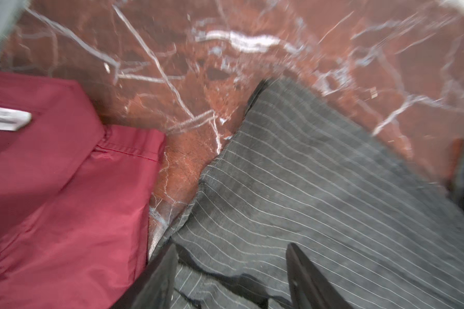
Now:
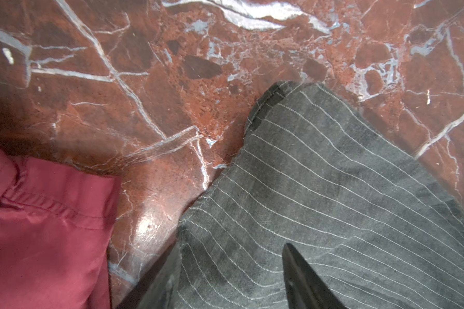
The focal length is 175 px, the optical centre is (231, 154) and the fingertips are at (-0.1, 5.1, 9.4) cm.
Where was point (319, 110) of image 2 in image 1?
[291, 93]
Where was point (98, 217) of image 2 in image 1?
[155, 153]
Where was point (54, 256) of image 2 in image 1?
[127, 177]
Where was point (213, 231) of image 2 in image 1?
[224, 181]
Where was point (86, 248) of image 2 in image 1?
[147, 170]
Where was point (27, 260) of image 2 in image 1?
[110, 179]
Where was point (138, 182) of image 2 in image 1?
[174, 147]
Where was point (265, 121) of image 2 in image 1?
[257, 101]
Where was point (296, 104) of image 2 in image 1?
[275, 89]
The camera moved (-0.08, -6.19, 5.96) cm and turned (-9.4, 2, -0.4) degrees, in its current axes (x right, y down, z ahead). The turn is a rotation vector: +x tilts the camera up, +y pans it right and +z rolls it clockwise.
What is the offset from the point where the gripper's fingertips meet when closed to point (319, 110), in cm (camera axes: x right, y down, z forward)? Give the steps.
Match in image 1: (291, 93)
Lens distortion: small, but non-square pixels can throw off triangulation
Depth by eye ~ 11.8 cm
Right of the camera ~ 5.9 cm
Down from the camera ~ -2.8 cm
From the fingertips = (right, down, depth) - fingertips = (5.9, -2.8, 11.8) - (-0.1, 5.1, 9.4) = (6.0, -7.9, 2.4) cm
Would closing now pinch that exact spot? no
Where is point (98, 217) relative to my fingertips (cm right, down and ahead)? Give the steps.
Match in image 1: (155, 153)
Lens distortion: small
Corrected for the turn = (155, 153) rotated by (9.4, -2, 0.4) degrees = (147, 123)
Parallax in y = 123 - 217 = -94 px
Pixels from centre = 123 - 154 = -31 px
Depth = (focal length * move down - pixels from centre * move ahead) / parallax = (175 * (-6.19) - (-31) * 5.96) / (-94) = (-1083.25 - (-184.76)) / (-94) = -898.49 / (-94) = 9.6 cm
Right of the camera ~ -7.3 cm
Down from the camera ~ 3.2 cm
From the fingertips = (right, down, depth) - fingertips = (-7.3, 3.2, 9.6) - (-0.1, 5.1, 9.4) = (-7.2, -1.9, 0.2) cm
Would closing now pinch that exact spot? no
